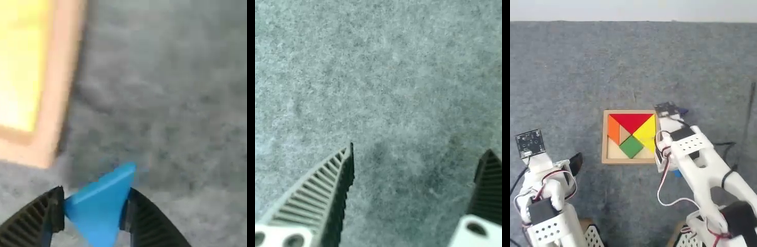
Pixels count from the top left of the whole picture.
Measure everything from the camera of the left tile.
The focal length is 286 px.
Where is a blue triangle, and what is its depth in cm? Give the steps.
Position in the image: (104, 218)
Edge pixels: (69, 197), (122, 212)
Apparent span = sqrt((122 - 69)**2 + (212 - 197)**2) = 55 px
Real span ~ 2.3 cm
Depth = focal length * real span / apparent span = 286 * 2.3 / 55 = 12.0 cm
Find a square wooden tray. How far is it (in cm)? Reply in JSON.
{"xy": [60, 82], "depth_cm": 10.2}
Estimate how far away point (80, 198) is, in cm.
11.5
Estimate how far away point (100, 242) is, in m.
0.125
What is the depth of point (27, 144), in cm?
11.3
